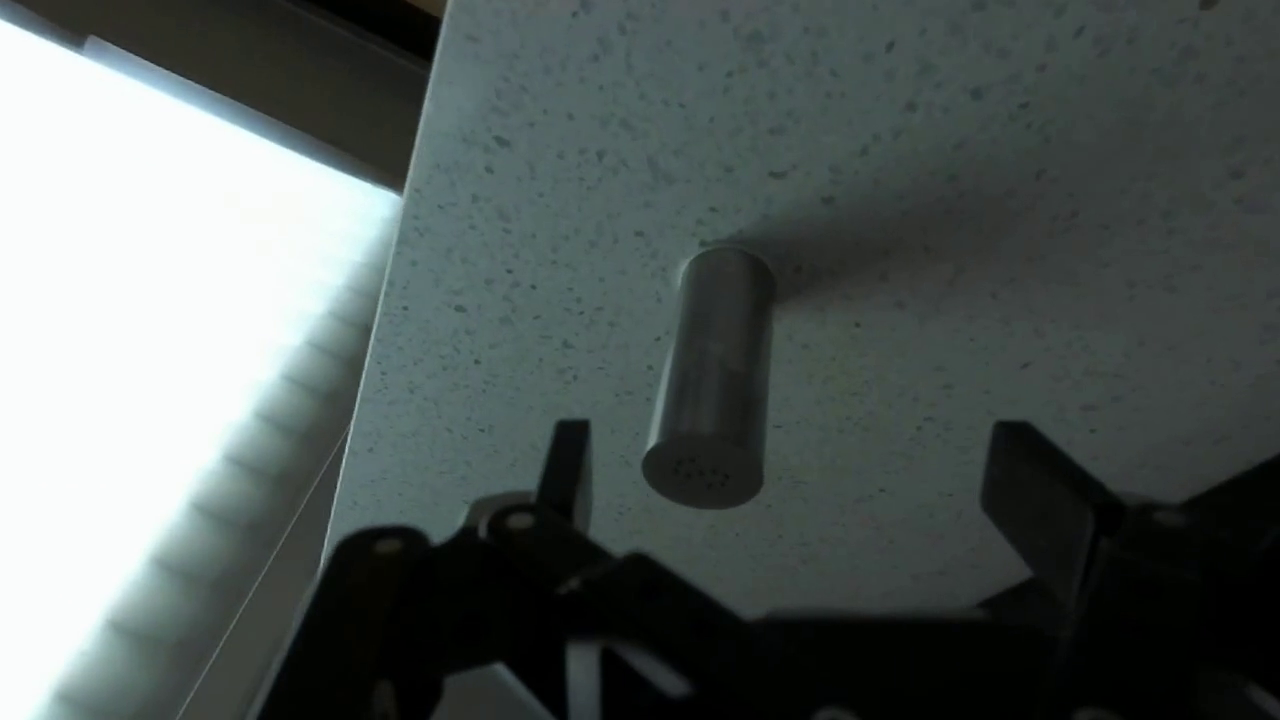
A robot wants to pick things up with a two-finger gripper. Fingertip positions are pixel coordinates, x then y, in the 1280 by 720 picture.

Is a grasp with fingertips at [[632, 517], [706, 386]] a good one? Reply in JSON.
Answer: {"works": false, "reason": "finger_hits_object"}

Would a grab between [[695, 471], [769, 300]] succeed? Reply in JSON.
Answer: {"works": true}

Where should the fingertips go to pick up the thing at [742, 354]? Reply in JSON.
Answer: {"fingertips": [[621, 379], [805, 405]]}

